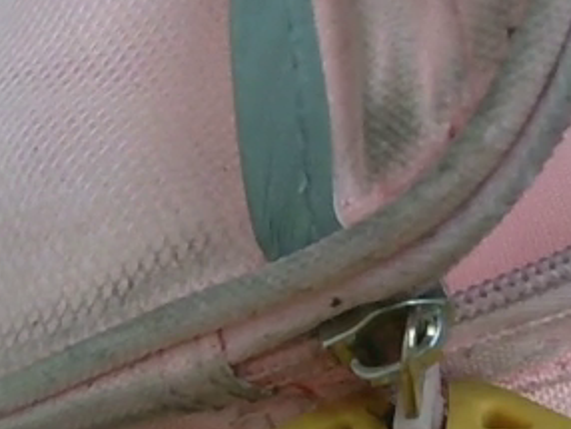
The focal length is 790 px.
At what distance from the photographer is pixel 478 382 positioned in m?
0.090

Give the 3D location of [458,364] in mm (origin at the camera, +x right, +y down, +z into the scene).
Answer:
(20, 18, 92)

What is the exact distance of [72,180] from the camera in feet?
0.365

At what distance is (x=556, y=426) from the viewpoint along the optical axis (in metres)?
0.077

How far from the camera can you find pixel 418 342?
82 mm

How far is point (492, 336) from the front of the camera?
3.55 inches

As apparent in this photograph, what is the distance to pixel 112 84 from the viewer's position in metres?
0.117

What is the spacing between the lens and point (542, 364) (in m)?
0.096

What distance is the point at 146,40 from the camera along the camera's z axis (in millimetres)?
119

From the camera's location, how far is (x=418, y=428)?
8.1 centimetres
